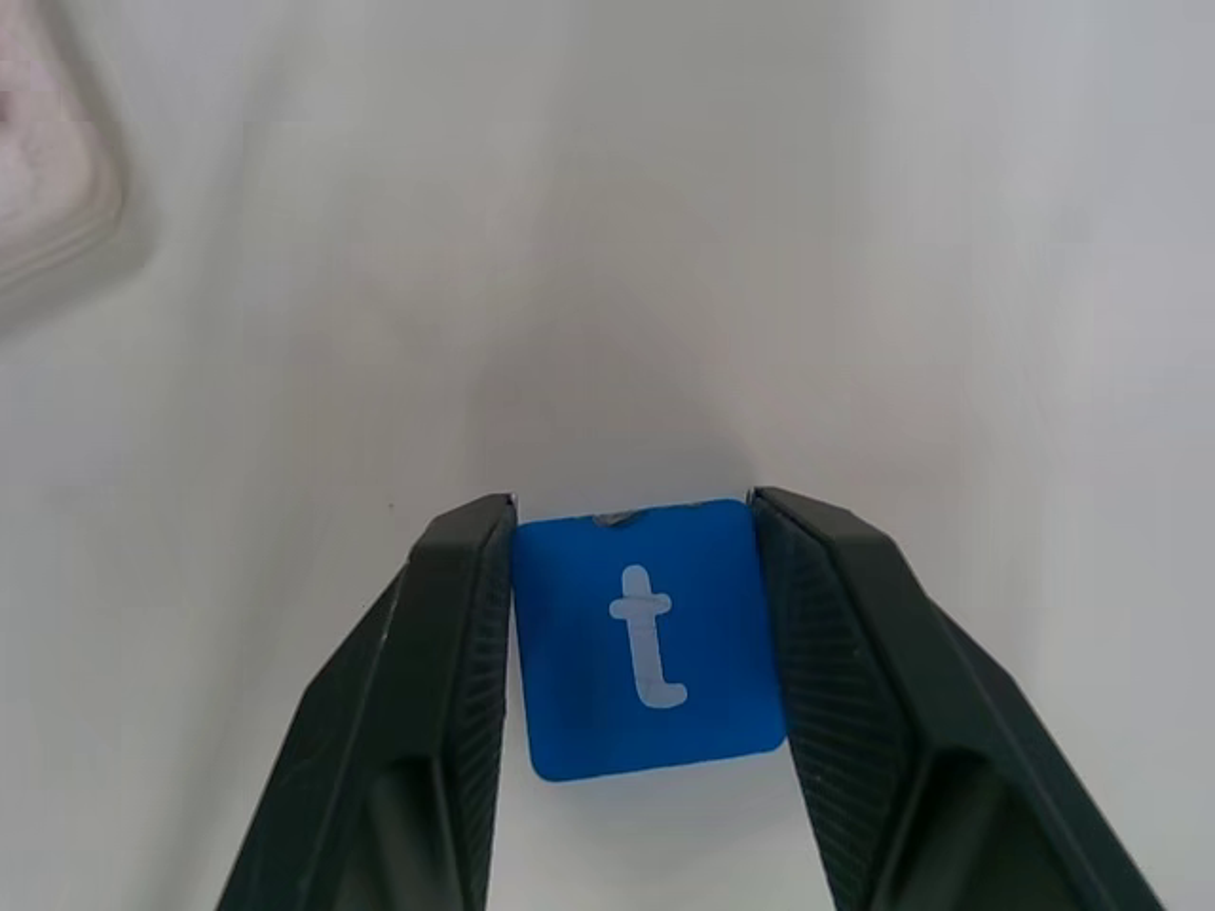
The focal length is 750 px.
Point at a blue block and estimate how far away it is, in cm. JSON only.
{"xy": [610, 712], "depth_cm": 9.2}
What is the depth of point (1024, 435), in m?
0.11
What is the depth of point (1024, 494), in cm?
10.9
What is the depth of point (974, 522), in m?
0.11
